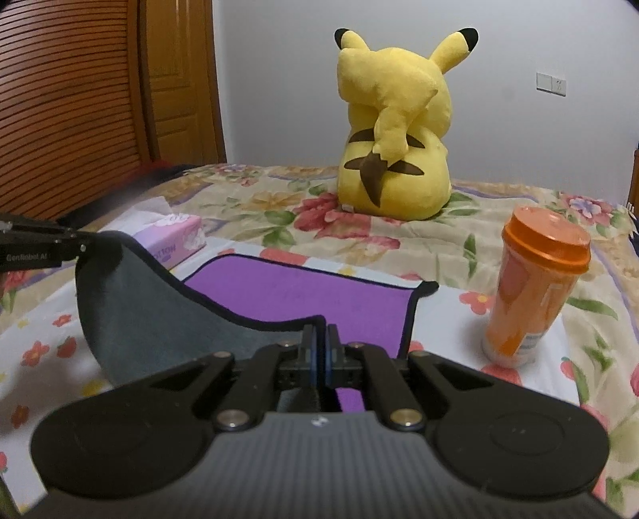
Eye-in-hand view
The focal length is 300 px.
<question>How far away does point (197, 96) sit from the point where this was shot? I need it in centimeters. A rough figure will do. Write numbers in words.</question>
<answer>One hundred fifty-one centimetres.</answer>
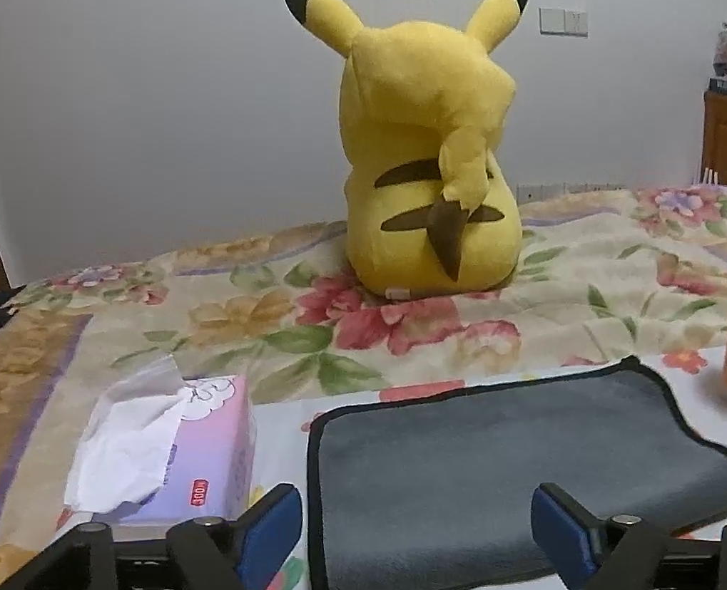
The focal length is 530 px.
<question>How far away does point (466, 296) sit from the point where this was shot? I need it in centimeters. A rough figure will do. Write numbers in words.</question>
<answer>Sixty-five centimetres.</answer>
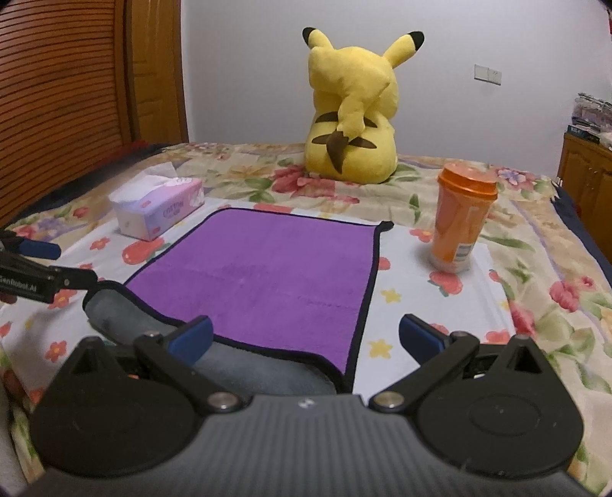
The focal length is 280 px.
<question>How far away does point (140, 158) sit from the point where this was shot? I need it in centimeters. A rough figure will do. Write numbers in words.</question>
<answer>Eighty-one centimetres.</answer>
